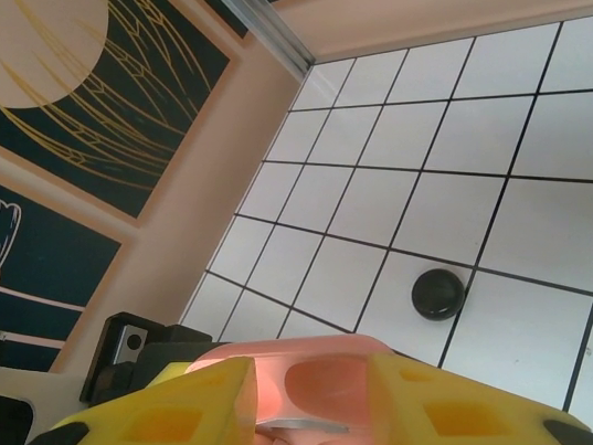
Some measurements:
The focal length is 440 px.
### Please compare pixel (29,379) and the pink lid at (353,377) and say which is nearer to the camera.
The pink lid at (353,377) is closer to the camera.

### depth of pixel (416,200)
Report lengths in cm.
Roughly 48.5 cm from the viewpoint.

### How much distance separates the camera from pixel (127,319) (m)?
Maybe 0.177 m.

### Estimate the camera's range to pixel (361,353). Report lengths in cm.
About 10.3 cm from the camera.

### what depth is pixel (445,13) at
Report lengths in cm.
I'd say 57.8 cm.

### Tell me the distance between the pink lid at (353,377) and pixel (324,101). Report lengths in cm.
Straight line: 63.4 cm.

